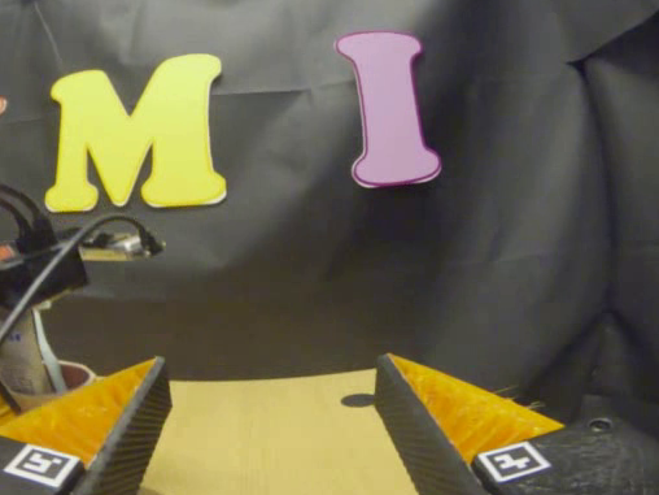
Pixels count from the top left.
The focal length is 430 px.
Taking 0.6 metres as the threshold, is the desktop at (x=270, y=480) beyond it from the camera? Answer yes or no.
no

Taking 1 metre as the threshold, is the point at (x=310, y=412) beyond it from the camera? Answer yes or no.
no

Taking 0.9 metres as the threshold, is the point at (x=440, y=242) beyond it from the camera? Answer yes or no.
no

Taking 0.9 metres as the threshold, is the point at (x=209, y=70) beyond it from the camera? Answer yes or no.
no

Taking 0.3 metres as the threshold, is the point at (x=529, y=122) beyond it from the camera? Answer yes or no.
yes

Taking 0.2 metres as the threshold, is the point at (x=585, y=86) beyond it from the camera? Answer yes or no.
yes

